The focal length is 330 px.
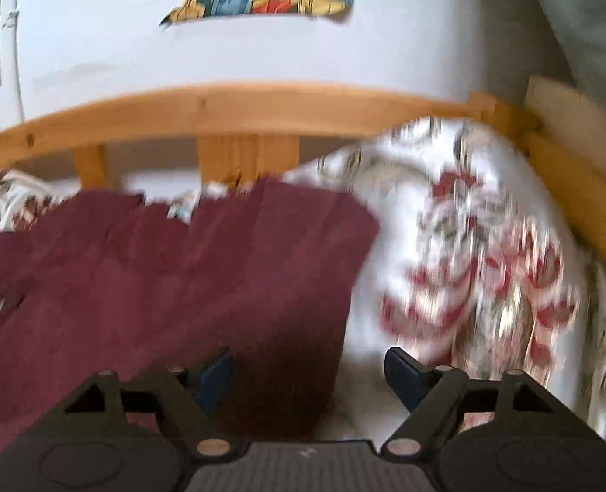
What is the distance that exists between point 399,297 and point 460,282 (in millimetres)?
39

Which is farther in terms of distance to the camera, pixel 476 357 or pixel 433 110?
pixel 433 110

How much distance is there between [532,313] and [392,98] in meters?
0.251

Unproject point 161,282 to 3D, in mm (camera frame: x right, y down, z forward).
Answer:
(-118, 29, 251)

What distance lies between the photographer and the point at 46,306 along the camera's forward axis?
0.809ft

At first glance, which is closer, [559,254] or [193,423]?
[193,423]

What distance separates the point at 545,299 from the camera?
0.171 m

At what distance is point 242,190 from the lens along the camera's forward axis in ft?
1.098

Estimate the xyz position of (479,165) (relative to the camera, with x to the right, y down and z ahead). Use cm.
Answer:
(12.7, -6.2, 20.7)

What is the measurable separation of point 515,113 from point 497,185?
0.567 ft

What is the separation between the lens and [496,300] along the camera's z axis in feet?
0.535

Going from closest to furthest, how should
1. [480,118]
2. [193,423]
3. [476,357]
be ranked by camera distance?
[193,423] < [476,357] < [480,118]

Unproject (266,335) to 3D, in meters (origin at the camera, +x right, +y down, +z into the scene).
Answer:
(-0.023, 0.056, 0.196)

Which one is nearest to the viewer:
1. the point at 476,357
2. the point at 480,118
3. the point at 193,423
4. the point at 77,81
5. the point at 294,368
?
the point at 193,423

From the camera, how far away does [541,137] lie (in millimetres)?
272

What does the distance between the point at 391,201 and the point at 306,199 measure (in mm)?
69

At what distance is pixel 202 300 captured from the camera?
23.1cm

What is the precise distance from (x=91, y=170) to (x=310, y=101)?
294 mm

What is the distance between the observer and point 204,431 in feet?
0.192

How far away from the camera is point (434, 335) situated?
17.1cm

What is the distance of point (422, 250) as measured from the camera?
198mm

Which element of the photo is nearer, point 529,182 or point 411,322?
point 411,322

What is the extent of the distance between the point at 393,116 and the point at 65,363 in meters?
0.394
